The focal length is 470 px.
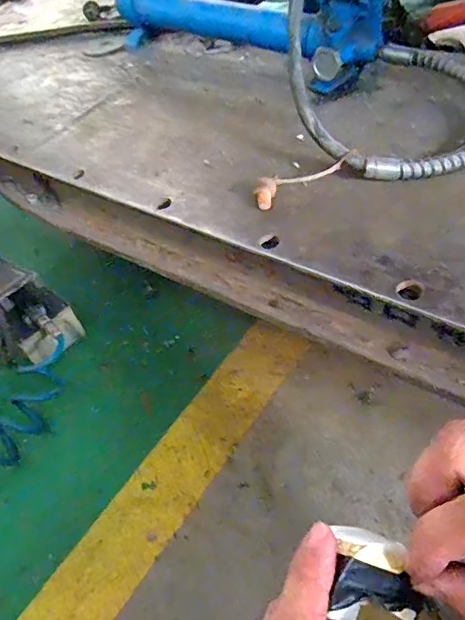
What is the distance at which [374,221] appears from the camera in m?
0.498

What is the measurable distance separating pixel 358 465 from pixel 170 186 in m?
0.589

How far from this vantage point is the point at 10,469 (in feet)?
2.935

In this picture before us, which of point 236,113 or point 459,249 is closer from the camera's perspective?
point 459,249

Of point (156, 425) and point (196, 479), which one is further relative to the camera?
point (156, 425)

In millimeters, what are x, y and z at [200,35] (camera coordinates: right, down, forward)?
(-58, -499, 853)

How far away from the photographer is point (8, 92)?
849 millimetres

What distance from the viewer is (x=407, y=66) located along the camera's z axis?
25.74 inches

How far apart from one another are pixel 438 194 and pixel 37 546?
0.840 meters

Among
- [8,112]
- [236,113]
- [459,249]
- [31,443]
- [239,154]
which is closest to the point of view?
[459,249]

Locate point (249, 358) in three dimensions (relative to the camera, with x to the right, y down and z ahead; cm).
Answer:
(3.6, 10.6, 103.6)

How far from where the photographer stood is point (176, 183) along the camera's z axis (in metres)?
0.599

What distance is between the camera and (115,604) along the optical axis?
0.743 meters

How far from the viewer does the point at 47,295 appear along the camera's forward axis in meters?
1.019

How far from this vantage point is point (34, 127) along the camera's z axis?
2.449ft

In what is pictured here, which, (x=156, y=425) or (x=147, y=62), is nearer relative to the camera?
(x=147, y=62)

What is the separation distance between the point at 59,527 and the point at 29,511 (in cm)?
6.1

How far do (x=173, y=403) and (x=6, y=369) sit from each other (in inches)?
14.14

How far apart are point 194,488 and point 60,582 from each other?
0.259 metres

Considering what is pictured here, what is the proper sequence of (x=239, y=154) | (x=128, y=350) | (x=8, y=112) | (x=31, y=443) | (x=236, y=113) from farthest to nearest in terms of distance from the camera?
(x=128, y=350) > (x=31, y=443) > (x=8, y=112) > (x=236, y=113) > (x=239, y=154)

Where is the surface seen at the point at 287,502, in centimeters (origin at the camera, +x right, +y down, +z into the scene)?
(9.5, 33.4, 82.8)

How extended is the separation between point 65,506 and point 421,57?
935 millimetres

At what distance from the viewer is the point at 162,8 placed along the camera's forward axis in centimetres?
84.3
